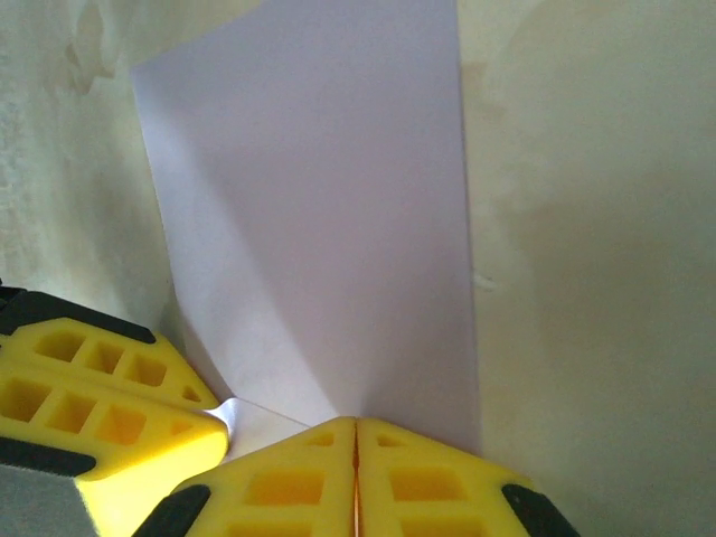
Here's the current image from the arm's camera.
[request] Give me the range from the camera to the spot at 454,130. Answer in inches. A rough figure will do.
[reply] approx. 3 inches
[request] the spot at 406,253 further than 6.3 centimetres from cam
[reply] yes
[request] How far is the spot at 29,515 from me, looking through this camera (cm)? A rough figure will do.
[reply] approx. 10 centimetres
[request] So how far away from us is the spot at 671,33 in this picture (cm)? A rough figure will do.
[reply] approx. 5 centimetres
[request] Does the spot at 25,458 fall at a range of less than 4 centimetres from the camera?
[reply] no
